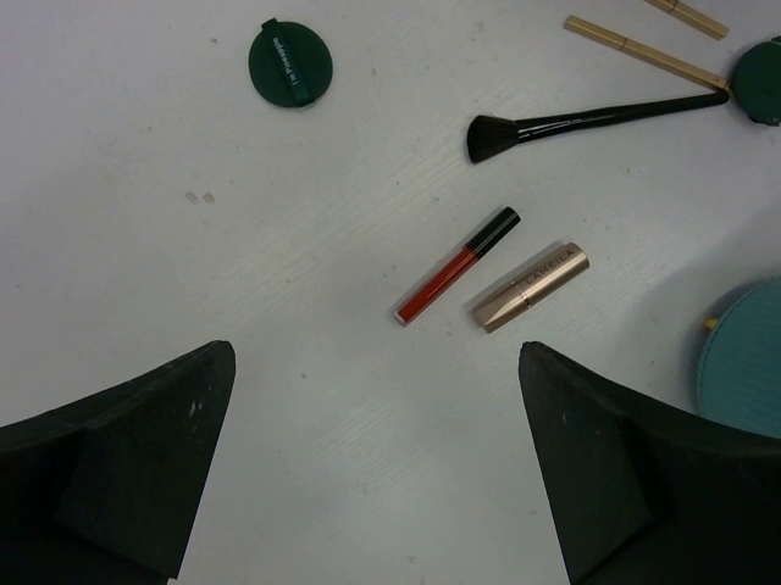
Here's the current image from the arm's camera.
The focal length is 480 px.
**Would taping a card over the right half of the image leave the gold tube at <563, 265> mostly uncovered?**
No

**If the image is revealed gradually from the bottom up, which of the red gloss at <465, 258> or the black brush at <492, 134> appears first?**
The red gloss

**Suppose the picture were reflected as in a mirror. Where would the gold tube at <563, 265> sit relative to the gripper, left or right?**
Left

